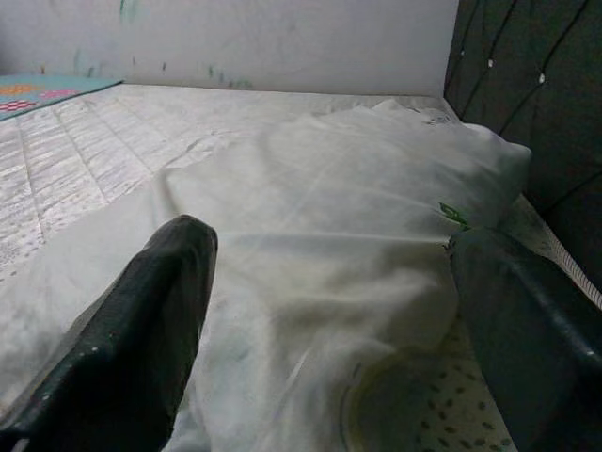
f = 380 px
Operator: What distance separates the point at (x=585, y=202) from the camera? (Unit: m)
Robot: ~0.49 m
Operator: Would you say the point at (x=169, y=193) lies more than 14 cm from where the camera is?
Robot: yep
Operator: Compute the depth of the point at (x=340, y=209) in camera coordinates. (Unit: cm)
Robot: ~29 cm
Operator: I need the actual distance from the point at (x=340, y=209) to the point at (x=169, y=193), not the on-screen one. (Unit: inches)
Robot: ~5 in
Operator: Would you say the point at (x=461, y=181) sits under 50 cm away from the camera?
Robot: yep
